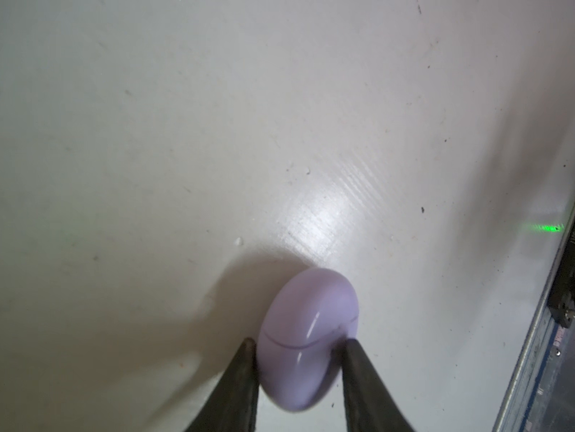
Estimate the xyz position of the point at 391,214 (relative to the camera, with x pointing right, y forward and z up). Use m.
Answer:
(0.057, 0.127, 0.001)

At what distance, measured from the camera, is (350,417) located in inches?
3.19

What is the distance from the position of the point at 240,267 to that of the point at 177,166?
1.58 inches

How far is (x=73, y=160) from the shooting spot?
0.228 ft

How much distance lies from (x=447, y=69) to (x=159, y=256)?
0.172 meters

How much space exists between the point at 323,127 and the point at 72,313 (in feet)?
0.337

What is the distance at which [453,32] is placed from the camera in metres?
0.133

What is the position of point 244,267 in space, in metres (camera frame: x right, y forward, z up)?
(-0.016, 0.095, -0.019)

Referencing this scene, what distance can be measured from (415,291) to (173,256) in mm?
136

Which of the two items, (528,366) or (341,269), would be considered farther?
(528,366)

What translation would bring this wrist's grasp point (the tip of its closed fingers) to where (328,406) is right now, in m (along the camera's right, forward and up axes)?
(0.016, 0.031, -0.042)

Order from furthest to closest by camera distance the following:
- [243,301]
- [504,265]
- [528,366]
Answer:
1. [528,366]
2. [504,265]
3. [243,301]

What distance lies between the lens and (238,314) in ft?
0.319

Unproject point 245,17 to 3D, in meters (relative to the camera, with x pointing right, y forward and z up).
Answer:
(-0.014, 0.083, 0.064)

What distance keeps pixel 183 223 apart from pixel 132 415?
0.206ft

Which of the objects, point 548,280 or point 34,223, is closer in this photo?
point 34,223

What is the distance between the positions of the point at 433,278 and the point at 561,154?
0.232 meters

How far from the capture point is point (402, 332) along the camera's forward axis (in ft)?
0.471

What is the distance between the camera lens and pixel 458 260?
16.2cm

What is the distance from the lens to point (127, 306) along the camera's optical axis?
0.263 ft

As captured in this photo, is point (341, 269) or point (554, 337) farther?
point (554, 337)

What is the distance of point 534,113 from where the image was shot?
0.193 metres

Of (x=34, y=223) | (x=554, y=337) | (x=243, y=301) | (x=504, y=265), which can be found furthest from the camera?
(x=554, y=337)

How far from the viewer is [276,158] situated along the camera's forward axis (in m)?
0.094

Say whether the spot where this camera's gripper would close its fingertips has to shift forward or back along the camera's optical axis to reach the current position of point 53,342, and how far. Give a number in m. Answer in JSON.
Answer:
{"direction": "back", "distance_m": 0.021}

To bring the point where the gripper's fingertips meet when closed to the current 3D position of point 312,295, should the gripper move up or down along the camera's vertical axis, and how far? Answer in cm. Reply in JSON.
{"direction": "up", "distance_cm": 2.4}

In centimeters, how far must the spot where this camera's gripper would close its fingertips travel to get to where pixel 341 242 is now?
4.8
